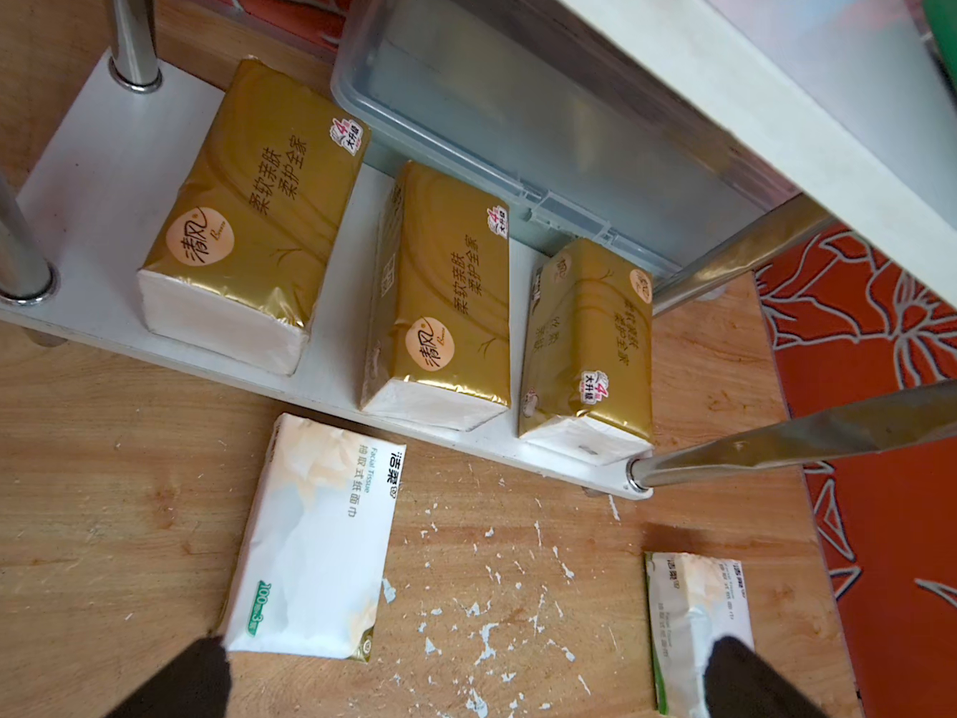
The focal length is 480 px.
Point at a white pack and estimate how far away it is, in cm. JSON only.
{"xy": [311, 559], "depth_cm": 29.7}
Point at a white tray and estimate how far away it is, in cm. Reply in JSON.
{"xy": [96, 195], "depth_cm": 29.3}
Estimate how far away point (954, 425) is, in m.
0.254
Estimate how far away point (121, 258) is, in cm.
28.9
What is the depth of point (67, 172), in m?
0.288
